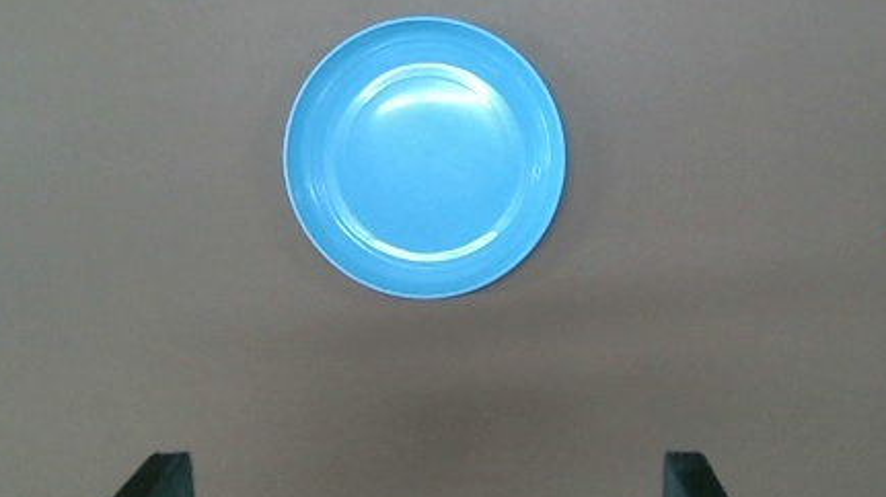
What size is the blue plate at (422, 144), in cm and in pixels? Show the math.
Actual size ~ 19.7 cm
Opposite edges: (284, 157), (564, 157)
Size in pixels = 564 - 284 = 280 px
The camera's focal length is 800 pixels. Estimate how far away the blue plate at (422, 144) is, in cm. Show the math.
Depth = focal length * actual size / size in pixels = 800 * 19.7 / 280 = 56.3 cm
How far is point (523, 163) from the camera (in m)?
0.572
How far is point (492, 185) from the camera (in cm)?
57.4
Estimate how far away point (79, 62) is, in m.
0.587
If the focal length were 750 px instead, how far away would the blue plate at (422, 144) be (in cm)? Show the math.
Depth = focal length * actual size / size in pixels = 750 * 19.7 / 280 = 52.8 cm
